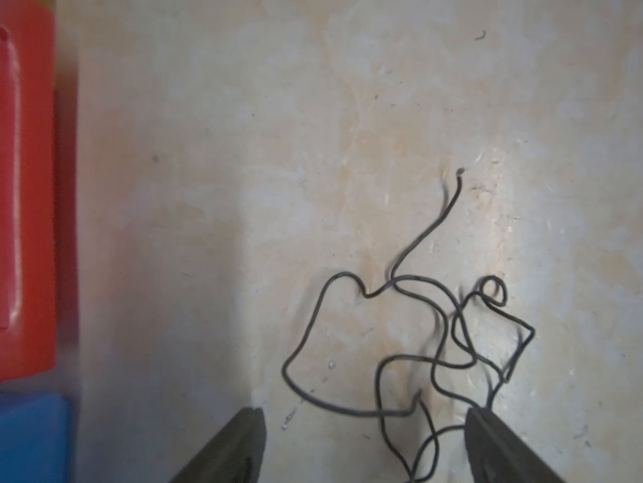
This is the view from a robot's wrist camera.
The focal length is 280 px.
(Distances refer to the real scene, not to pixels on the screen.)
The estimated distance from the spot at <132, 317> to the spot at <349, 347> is 93 mm.
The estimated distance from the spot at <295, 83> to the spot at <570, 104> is 119 mm.
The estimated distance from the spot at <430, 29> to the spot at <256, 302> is 134 mm.
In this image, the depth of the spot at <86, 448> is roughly 126 mm.
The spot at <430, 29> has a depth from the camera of 121 mm.
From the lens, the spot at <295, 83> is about 127 mm away.
